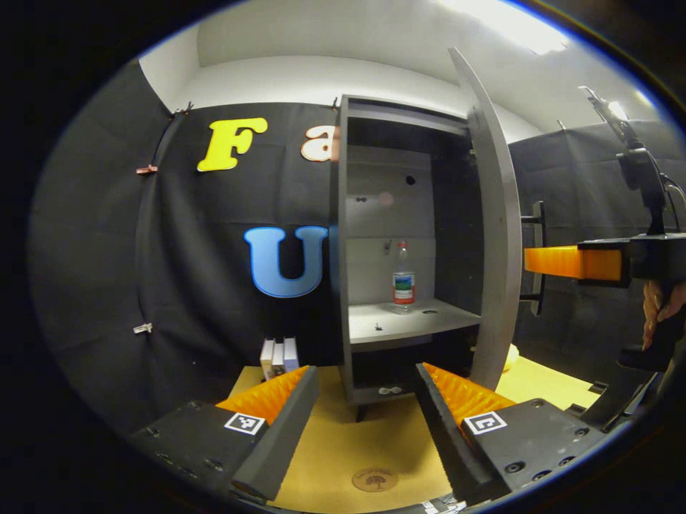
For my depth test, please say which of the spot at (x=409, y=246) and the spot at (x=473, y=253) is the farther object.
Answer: spot at (x=409, y=246)
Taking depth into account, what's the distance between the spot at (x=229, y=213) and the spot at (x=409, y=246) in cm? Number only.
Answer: 68.8
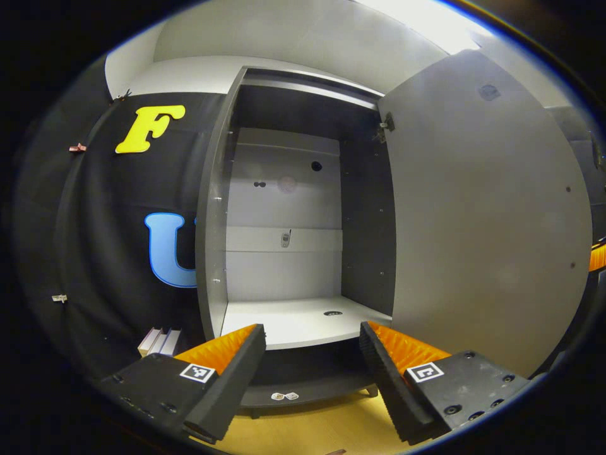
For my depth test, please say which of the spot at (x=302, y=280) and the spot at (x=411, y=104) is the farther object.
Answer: spot at (x=302, y=280)
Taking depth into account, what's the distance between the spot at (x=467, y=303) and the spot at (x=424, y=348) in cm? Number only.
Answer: 20.5
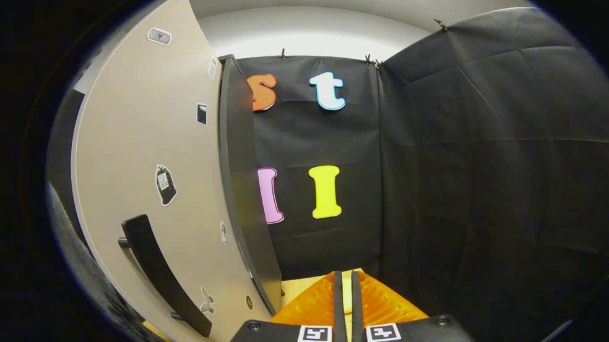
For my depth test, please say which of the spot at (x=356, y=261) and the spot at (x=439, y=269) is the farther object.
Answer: spot at (x=356, y=261)
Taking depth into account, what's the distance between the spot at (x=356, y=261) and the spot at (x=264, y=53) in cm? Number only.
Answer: 146.9
